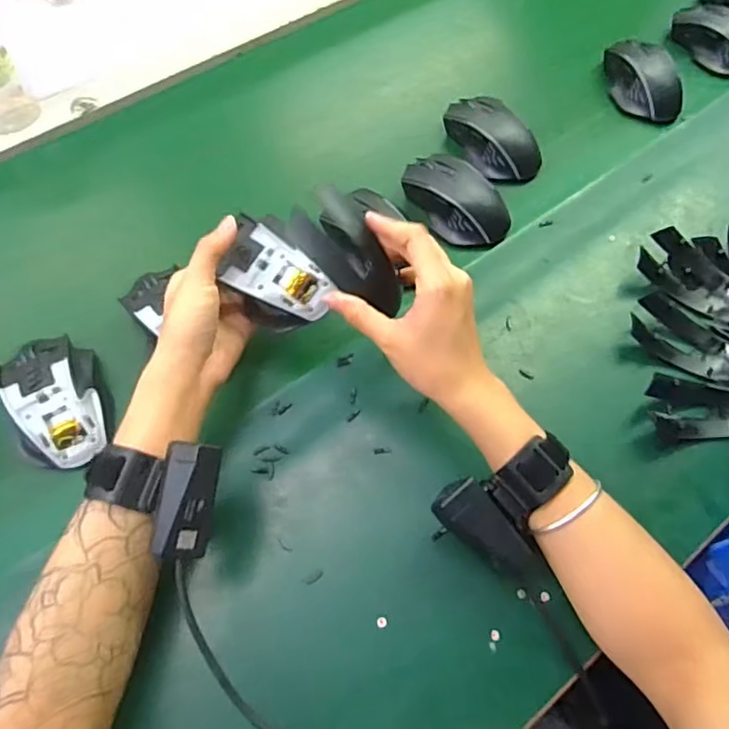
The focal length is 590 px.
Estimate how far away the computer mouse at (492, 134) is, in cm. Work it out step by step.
Edge pixels: (455, 101), (533, 179)
True size ≈ 11.4 cm
Size in pixels = √((533 − 455)² + (179 − 101)²) = 110 px
Distance = focal length × true size / size in pixels = 590 × 11.4 / 110 = 61.1 cm
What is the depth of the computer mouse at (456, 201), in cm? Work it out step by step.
Edge pixels: (415, 159), (499, 243)
True size ≈ 11.5 cm
Size in pixels = √((499 − 415)² + (243 − 159)²) = 119 px
Distance = focal length × true size / size in pixels = 590 × 11.5 / 119 = 57.0 cm
